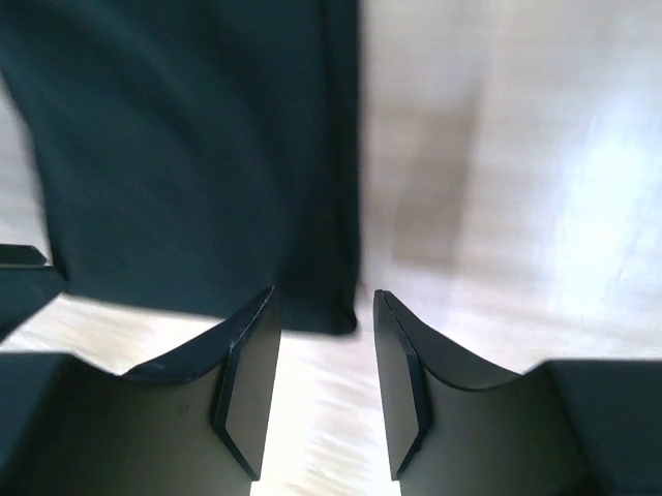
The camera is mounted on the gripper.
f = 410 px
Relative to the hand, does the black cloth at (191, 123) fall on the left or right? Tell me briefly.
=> Going by the photo, left.
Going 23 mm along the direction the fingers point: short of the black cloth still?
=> yes
